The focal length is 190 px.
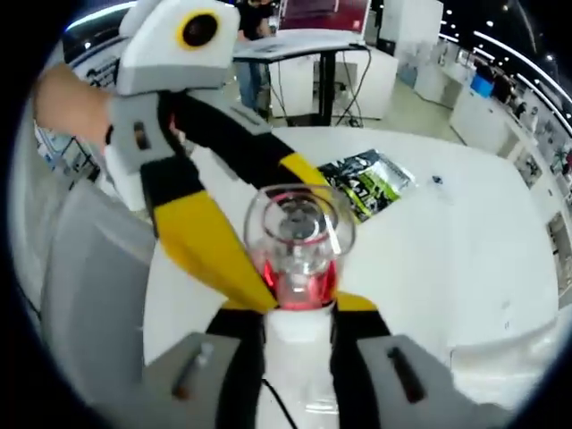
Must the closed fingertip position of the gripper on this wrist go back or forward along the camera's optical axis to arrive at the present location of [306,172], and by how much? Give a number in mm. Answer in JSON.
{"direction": "back", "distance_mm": 32}

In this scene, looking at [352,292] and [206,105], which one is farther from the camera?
[352,292]

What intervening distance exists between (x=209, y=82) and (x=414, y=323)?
1.034ft

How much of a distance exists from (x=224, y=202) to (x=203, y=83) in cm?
20.2

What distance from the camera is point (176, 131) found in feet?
0.350

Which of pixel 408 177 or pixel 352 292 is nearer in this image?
pixel 352 292

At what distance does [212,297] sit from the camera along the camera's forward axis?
19.4 cm

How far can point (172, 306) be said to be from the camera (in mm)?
182

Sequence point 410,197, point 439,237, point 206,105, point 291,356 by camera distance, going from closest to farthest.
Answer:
point 206,105
point 291,356
point 439,237
point 410,197

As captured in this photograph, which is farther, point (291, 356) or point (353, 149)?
point (353, 149)

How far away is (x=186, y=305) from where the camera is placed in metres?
0.186

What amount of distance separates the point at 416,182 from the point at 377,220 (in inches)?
4.94

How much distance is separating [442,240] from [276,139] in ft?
0.927

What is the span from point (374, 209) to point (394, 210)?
0.119 feet

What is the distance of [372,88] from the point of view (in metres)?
1.463

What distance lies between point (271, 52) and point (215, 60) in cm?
22.5

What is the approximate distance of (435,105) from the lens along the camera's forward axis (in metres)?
2.362

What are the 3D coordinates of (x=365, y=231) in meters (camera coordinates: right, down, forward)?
(0.091, 0.030, 0.241)

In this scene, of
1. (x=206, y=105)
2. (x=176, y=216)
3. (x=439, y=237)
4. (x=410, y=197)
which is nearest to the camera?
(x=176, y=216)

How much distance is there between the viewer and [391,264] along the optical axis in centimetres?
21.4

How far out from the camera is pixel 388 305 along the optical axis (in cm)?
18.5

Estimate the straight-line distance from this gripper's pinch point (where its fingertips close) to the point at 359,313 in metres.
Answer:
0.050

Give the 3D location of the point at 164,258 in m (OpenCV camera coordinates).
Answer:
(-0.200, 0.074, 0.220)

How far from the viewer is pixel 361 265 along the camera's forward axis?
0.216 meters

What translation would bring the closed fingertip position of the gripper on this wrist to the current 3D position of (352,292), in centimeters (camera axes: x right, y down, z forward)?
(5.2, 4.3, 7.1)

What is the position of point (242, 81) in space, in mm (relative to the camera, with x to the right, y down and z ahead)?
(-502, -1147, 1346)

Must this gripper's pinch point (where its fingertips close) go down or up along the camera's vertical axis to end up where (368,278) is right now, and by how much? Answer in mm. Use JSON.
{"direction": "down", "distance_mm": 29}
